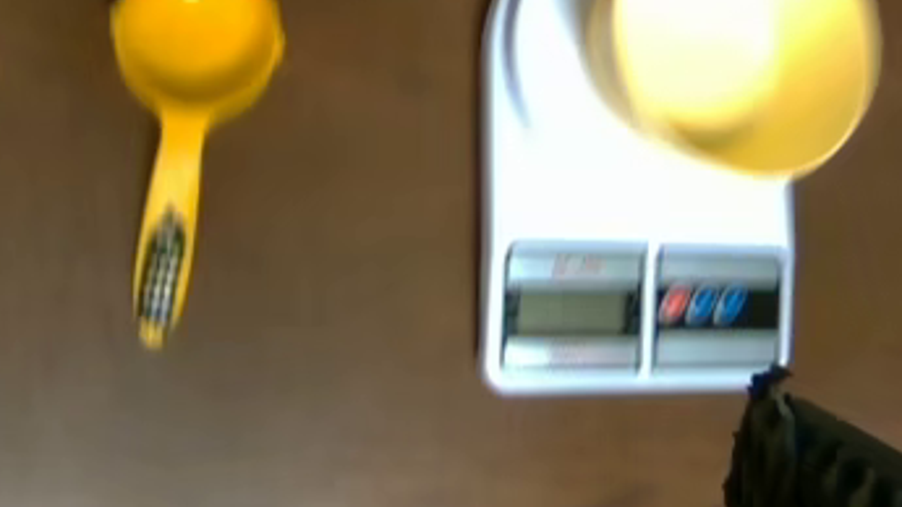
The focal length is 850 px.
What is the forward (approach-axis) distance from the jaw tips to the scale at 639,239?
The scale: 249 millimetres.
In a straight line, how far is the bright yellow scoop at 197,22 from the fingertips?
Around 274 millimetres, I'd say.
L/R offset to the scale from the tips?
132 millimetres to the right or so.
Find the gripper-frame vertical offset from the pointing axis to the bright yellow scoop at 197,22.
Move the gripper 39 millimetres down.
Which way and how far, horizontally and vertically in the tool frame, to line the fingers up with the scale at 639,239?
Move the gripper 132 millimetres to the right and 134 millimetres down.
